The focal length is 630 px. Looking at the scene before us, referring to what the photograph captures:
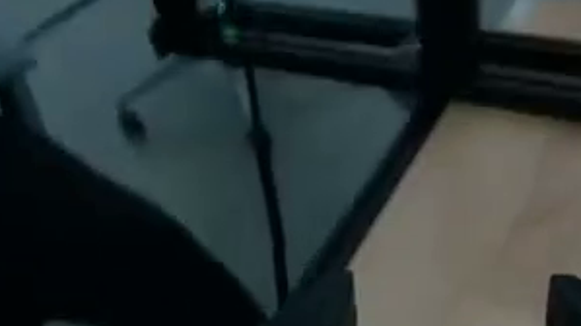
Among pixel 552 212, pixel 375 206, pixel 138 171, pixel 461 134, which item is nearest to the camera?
pixel 552 212

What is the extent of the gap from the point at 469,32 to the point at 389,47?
0.372 feet

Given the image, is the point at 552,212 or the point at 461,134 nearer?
the point at 552,212

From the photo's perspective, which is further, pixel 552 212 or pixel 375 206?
pixel 375 206

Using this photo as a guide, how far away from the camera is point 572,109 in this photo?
424 millimetres

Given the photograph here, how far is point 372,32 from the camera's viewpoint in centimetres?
54.5

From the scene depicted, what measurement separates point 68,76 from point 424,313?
198.8 centimetres

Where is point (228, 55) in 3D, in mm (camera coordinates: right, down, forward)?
(-52, -95, 582)

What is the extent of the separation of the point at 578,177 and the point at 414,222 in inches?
4.29

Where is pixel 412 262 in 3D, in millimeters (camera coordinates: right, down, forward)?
(71, 58, 359)

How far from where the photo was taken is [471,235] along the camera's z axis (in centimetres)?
36.4

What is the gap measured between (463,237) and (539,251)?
4.5cm

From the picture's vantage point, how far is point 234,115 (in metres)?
1.77

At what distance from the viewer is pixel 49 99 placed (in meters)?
2.03

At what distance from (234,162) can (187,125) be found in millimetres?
242

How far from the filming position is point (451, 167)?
416 millimetres

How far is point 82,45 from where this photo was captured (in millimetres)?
2284

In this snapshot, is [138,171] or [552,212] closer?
[552,212]

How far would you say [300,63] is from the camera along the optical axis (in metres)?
0.55

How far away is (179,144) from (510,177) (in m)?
1.38

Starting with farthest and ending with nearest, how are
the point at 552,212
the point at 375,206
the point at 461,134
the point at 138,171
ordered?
1. the point at 138,171
2. the point at 461,134
3. the point at 375,206
4. the point at 552,212

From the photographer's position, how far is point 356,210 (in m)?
0.40

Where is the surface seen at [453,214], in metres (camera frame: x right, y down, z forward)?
(0.101, 0.032, 0.381)
